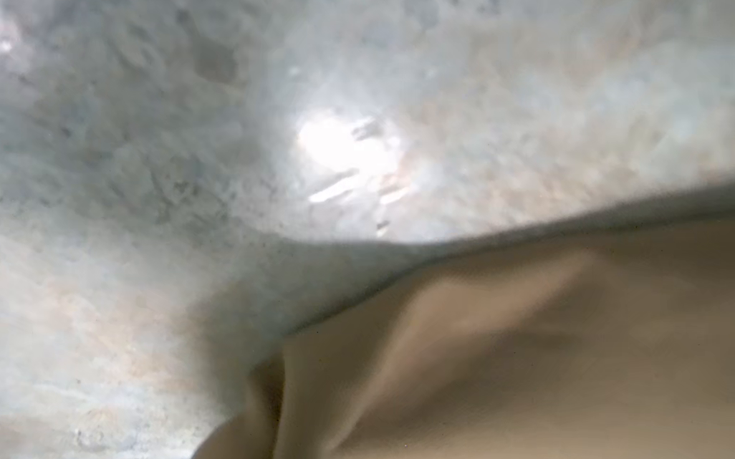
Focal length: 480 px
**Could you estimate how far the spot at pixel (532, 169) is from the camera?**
0.076 m

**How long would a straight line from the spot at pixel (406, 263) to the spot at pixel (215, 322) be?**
0.037 m

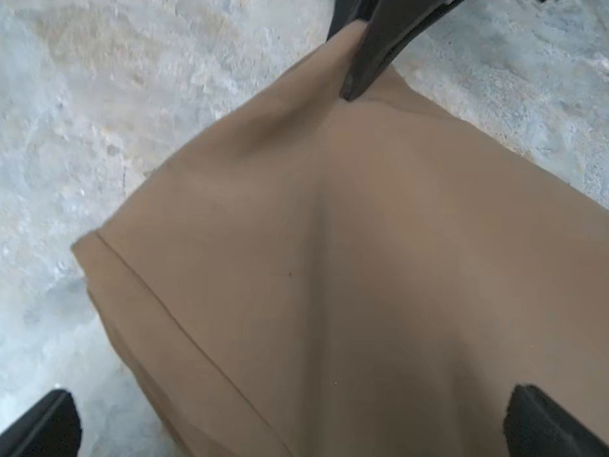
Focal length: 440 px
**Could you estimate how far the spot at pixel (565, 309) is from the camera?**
0.207 m

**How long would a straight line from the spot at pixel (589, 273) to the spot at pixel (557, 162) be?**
0.071 m

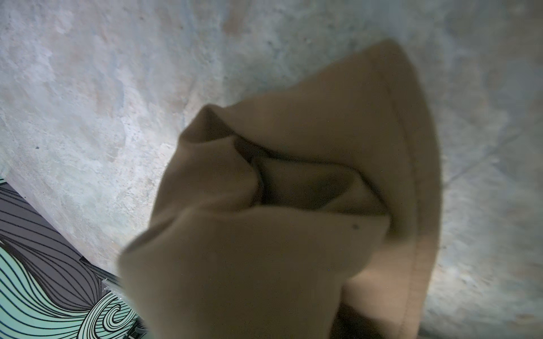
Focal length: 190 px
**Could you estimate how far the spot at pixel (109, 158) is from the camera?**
0.140 m

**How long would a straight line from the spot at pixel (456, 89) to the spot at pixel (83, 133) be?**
0.201 m

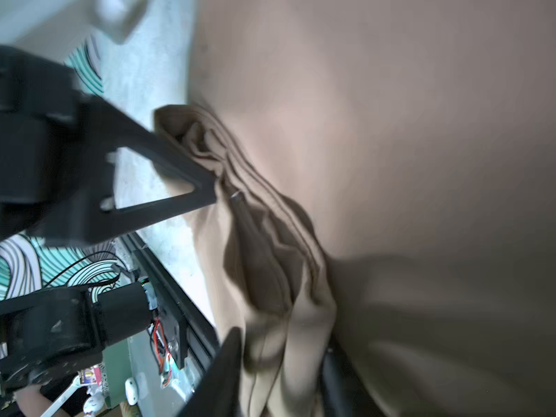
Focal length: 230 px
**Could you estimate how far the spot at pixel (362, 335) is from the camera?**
0.095 m

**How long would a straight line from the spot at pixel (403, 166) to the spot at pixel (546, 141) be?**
0.028 m

